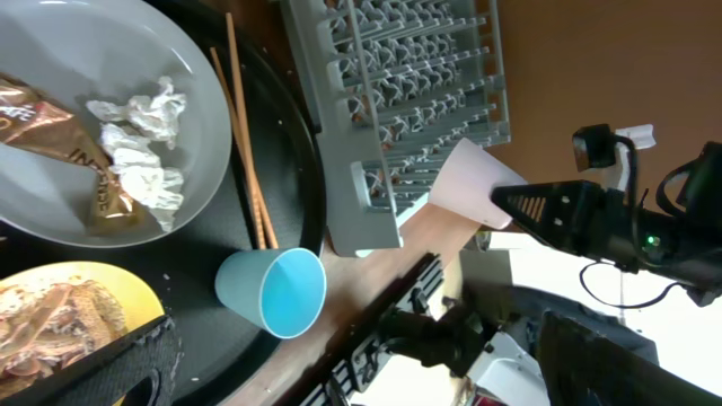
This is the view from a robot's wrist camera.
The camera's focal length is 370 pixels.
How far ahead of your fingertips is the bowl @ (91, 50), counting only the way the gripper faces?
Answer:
Approx. 21.7 cm.
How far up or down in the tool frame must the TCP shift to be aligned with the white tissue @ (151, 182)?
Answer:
The gripper should go 3.1 cm down.
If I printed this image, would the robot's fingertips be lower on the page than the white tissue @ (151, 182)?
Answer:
Yes.
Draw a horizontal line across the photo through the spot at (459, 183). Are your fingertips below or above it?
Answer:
The fingertips appear below the spot at (459, 183) in the photo.
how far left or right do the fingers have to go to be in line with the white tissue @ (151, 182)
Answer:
About 15.4 cm to the left, I think.
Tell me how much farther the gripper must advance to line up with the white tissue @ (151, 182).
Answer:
Roughly 17.6 cm ahead of the tips.
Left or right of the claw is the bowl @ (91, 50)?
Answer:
I'm going with left.
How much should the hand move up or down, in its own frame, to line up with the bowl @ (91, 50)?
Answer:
Nudge it 5.7 cm up.
